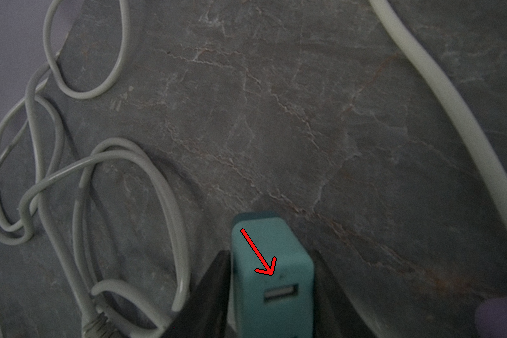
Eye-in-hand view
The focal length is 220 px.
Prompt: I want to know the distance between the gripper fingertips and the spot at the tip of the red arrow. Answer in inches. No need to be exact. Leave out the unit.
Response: 1

